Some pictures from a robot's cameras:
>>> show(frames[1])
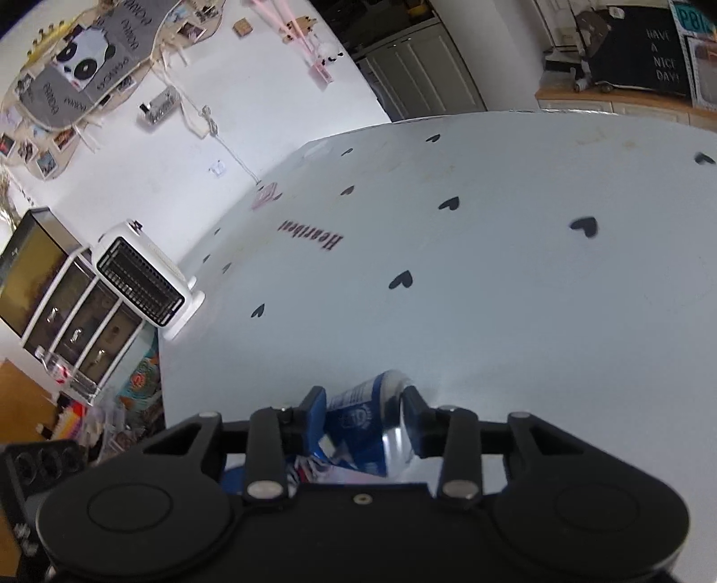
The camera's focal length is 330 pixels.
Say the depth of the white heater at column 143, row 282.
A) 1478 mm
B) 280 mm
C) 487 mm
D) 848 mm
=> C)
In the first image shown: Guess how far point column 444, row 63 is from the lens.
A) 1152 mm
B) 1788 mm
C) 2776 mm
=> B)
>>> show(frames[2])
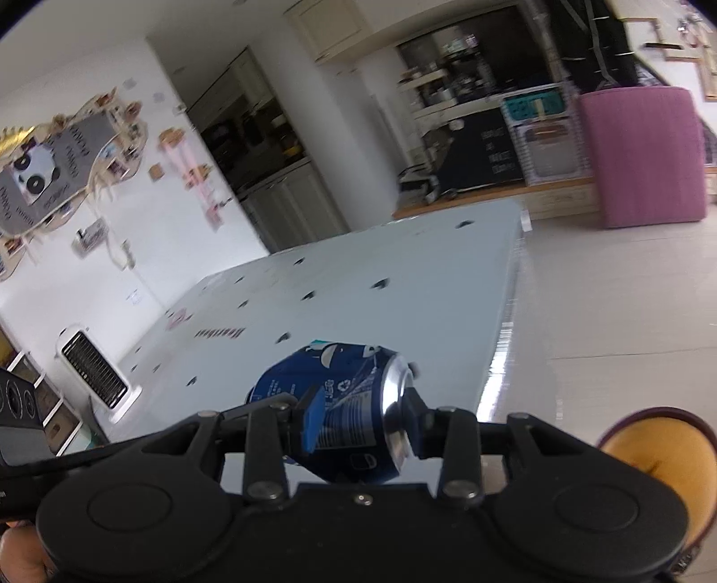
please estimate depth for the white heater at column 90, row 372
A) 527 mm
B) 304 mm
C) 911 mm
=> A)
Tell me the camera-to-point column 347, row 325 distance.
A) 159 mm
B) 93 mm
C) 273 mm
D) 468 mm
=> D)
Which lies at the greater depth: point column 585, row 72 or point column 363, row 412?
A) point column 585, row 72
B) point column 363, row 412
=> A)
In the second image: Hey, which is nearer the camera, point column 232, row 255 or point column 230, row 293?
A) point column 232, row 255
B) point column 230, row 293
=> B)
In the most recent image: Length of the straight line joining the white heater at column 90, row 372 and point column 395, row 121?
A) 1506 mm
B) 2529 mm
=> B)
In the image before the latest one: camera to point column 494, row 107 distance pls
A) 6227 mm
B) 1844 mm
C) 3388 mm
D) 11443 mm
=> B)
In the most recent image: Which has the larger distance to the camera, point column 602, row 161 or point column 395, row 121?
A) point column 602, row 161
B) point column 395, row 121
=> B)
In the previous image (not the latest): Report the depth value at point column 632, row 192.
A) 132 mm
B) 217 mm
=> B)
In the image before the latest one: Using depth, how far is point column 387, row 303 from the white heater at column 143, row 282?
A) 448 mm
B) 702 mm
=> A)
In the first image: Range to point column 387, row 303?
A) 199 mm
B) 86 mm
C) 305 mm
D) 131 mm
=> C)
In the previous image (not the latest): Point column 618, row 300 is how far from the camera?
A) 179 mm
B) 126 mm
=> A)
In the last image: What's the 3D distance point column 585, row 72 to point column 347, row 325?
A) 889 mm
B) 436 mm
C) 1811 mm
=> C)
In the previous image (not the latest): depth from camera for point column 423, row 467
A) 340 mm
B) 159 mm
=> B)
